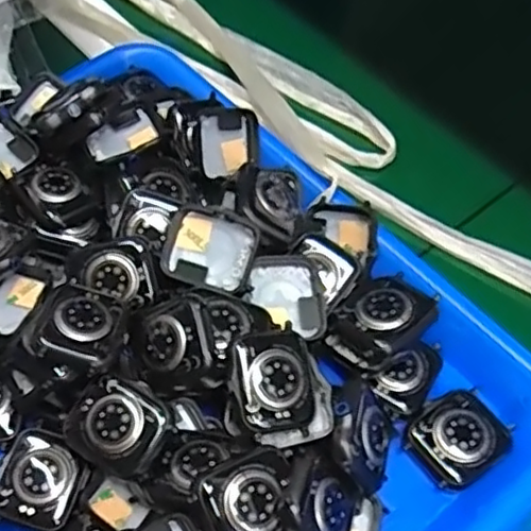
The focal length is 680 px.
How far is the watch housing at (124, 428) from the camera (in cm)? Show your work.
Endpoints: (77, 400), (156, 458)
Physical size ≈ 4.2 cm
Size in the image = √((156 - 77)² + (458 - 400)²) = 98 px
Distance from the camera = focal length × physical size / size in the image = 680 × 4.2 / 98 = 29.1 cm
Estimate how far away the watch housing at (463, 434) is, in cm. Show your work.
Endpoints: (425, 404), (487, 471)
Physical size ≈ 4.2 cm
Size in the image = √((487 - 425)² + (471 - 404)²) = 91 px
Distance from the camera = focal length × physical size / size in the image = 680 × 4.2 / 91 = 31.4 cm
